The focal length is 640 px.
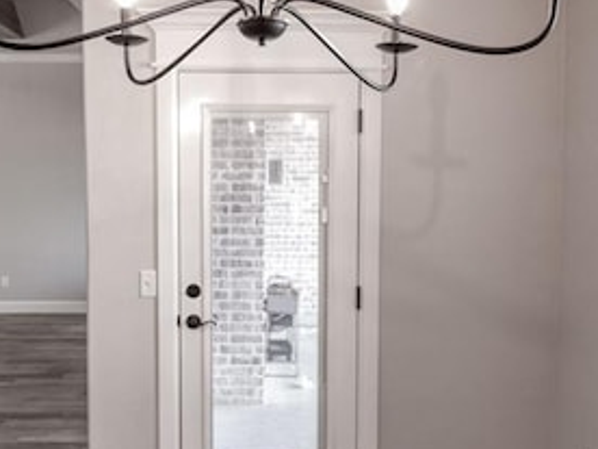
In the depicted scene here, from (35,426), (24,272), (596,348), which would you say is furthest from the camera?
(24,272)

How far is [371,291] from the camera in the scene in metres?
2.79

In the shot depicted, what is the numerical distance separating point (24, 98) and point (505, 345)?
6.16 meters

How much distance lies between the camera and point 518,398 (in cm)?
288

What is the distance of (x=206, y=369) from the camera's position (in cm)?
277

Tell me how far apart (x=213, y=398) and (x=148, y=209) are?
871 millimetres

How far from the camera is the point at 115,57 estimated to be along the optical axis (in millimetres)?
2602

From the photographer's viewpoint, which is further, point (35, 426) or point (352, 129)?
point (35, 426)

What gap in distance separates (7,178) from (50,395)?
346cm

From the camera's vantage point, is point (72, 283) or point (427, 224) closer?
point (427, 224)

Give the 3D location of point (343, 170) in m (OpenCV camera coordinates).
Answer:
(0.18, -0.23, 2.77)

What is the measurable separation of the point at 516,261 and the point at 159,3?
1.86 m

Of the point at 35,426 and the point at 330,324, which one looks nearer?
the point at 330,324

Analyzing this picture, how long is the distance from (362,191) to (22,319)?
5.47 metres

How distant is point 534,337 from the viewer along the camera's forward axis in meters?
2.86

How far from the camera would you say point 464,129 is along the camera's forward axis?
279 cm

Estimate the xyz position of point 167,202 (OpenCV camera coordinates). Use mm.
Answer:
(-556, -89, 2669)

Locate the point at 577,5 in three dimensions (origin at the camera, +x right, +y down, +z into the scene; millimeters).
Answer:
(1111, -879, 2683)

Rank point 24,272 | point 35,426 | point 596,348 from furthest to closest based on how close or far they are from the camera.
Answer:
point 24,272 > point 35,426 > point 596,348

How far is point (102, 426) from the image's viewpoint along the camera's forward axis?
270 cm

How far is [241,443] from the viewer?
2826 mm

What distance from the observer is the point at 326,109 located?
108 inches

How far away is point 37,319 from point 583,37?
243 inches
